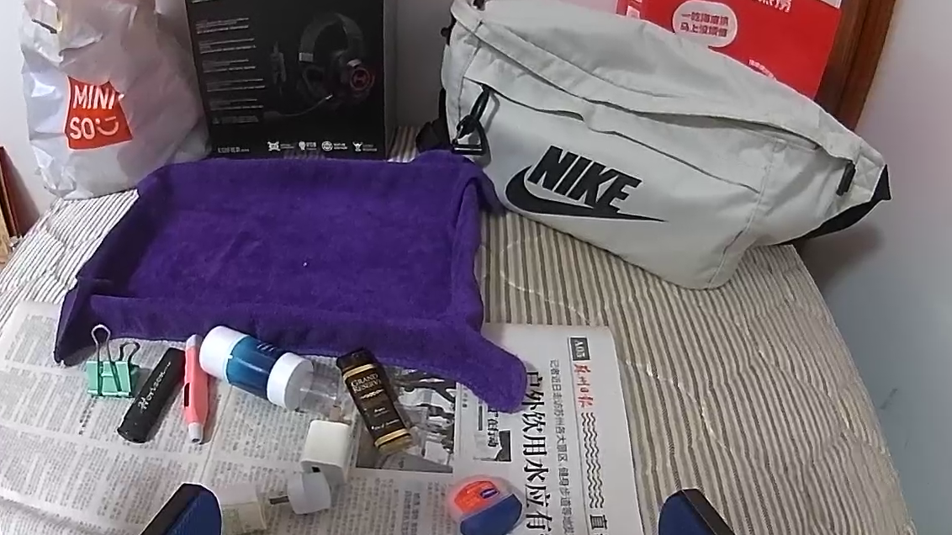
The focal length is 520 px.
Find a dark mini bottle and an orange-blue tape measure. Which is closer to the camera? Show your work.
Dark mini bottle: at (373, 398), depth ≈ 33.3 cm
Orange-blue tape measure: at (485, 506), depth ≈ 27.2 cm
Compare the depths: 27.2 < 33.3
Answer: orange-blue tape measure
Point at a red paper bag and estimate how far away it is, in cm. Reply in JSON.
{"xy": [731, 4], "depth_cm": 37.1}
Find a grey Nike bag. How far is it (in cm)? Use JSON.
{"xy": [638, 165], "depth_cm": 37.7}
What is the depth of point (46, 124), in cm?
42.6
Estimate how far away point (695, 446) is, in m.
0.326
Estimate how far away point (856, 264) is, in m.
0.502
